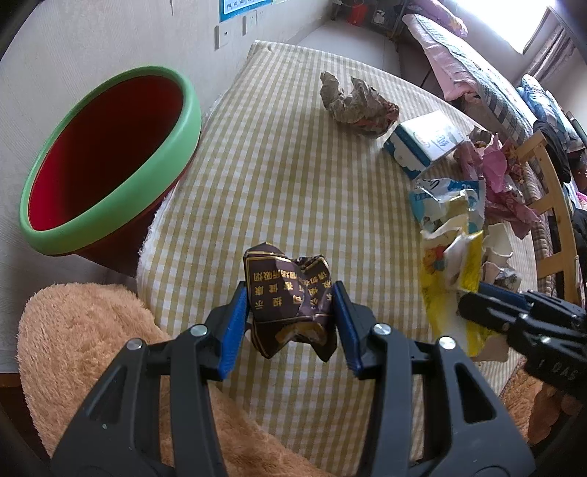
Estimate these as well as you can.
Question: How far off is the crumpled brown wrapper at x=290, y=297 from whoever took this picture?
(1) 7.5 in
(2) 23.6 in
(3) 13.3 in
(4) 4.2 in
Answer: 4

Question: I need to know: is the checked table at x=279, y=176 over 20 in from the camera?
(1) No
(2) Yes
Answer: 1

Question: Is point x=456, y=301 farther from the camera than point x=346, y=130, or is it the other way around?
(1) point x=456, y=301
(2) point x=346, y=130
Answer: 2

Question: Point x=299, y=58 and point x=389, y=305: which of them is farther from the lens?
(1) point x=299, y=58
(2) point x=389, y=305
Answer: 1

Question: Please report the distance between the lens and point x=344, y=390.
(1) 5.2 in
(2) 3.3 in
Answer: 1

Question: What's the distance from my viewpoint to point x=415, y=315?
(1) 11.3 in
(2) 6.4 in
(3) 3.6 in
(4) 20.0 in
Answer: 2

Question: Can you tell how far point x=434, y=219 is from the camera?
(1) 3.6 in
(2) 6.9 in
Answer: 2

